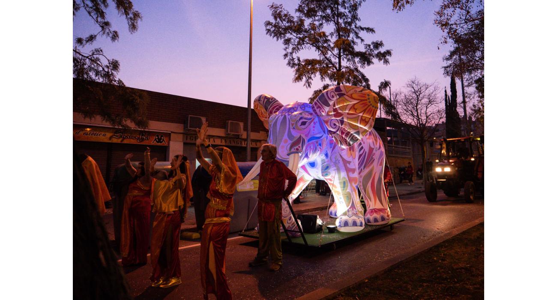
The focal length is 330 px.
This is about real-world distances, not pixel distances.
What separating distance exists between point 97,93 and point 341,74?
873cm

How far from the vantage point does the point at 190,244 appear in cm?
633

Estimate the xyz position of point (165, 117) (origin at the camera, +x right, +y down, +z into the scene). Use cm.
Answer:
(-507, -147, 1488)

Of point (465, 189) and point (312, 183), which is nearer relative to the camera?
point (465, 189)

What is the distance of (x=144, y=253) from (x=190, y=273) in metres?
0.94

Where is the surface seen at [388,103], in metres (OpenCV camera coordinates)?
(4.79, -2.03, 14.48)

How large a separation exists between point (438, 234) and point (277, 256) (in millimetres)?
4118

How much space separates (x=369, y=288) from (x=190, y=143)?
1345 cm

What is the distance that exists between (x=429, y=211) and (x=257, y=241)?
254 inches

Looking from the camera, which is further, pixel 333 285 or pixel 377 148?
pixel 377 148

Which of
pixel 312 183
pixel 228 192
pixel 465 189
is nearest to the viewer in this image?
pixel 228 192

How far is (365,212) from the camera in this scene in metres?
7.95

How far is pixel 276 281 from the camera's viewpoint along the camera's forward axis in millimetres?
4148

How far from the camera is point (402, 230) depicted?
738 cm

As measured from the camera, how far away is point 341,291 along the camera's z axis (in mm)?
3459

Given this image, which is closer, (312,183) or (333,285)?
(333,285)

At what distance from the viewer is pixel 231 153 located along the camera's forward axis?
3.50 meters

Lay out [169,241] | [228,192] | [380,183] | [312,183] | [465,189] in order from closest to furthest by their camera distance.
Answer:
[228,192]
[169,241]
[380,183]
[465,189]
[312,183]

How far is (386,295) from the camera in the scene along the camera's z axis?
338 centimetres

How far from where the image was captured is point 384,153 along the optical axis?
24.1 feet

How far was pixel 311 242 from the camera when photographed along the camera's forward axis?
5.44 meters

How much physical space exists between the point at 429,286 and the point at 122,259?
4137 millimetres

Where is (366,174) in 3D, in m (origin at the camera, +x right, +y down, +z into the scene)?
(1.85, 0.51, 7.00)
